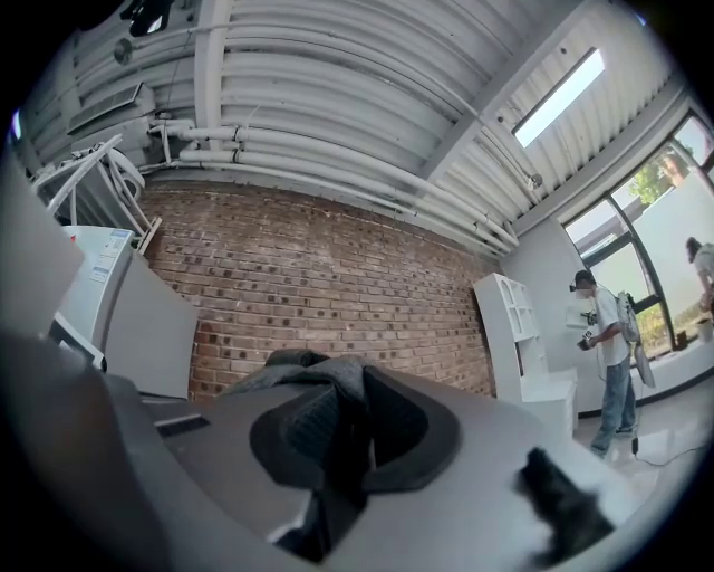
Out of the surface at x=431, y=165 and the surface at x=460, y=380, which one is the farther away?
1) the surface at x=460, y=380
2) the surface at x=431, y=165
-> 2
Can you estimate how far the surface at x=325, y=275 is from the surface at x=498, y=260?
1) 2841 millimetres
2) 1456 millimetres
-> 1
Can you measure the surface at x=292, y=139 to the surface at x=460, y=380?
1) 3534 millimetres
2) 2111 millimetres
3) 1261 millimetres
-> 2
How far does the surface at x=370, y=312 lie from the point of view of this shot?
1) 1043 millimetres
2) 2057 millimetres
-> 1
